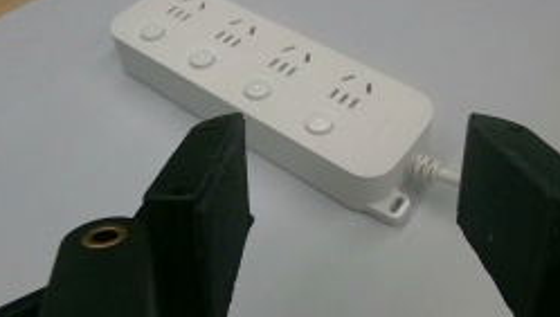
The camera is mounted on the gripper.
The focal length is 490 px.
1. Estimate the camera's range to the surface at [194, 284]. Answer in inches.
3.3 inches
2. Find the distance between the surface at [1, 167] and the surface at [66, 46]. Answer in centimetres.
10.5 centimetres
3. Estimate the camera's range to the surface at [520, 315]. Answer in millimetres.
84 millimetres
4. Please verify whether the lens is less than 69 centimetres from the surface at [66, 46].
Yes
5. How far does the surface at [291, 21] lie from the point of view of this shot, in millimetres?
357 millimetres
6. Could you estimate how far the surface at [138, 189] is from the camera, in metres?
0.278 metres
